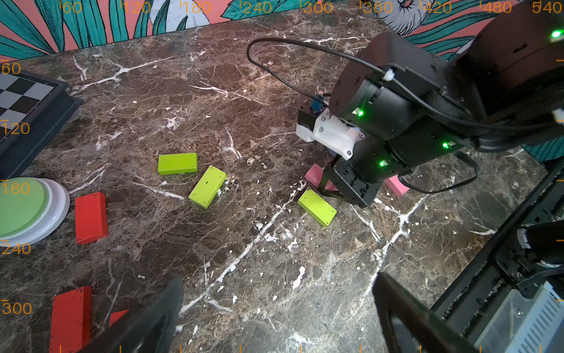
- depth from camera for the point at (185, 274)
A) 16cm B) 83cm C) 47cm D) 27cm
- D
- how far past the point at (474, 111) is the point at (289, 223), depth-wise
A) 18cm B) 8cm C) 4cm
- A
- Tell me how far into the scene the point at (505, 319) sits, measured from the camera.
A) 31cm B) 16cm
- A
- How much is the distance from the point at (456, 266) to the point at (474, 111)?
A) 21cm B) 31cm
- B
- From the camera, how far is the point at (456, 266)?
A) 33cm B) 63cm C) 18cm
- A
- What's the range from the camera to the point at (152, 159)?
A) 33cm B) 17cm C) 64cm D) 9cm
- A
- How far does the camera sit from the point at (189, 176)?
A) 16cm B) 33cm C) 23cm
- B
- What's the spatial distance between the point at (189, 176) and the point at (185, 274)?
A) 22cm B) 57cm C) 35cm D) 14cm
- D
